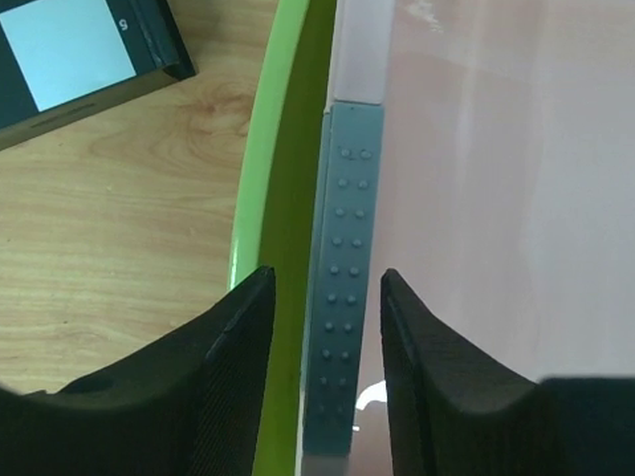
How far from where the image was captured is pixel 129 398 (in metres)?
0.06

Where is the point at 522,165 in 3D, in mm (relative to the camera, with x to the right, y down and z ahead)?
(77, -27, 207)

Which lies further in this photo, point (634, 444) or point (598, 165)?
point (598, 165)

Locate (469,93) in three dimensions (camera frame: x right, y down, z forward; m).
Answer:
(0.056, -0.053, 0.203)

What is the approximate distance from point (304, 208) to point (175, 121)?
9.4 cm

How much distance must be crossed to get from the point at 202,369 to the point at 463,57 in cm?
16.1

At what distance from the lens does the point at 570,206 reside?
210mm

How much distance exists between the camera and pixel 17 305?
249mm

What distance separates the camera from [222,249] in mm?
248

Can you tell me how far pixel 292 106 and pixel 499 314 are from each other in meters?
0.11

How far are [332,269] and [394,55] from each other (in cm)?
10.9

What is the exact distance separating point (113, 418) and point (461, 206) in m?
0.18

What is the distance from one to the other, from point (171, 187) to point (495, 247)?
134 mm

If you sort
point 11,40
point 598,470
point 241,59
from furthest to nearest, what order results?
point 241,59
point 11,40
point 598,470

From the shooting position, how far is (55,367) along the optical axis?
0.830 feet

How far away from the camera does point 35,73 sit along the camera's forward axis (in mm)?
199

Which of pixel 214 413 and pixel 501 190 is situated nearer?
pixel 214 413

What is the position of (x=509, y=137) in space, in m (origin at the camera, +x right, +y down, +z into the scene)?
(0.071, -0.037, 0.206)

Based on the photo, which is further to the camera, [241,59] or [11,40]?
[241,59]

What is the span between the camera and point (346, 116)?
0.387ft

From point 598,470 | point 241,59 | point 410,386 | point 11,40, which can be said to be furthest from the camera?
point 241,59

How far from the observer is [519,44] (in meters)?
0.20

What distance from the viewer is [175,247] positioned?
247mm
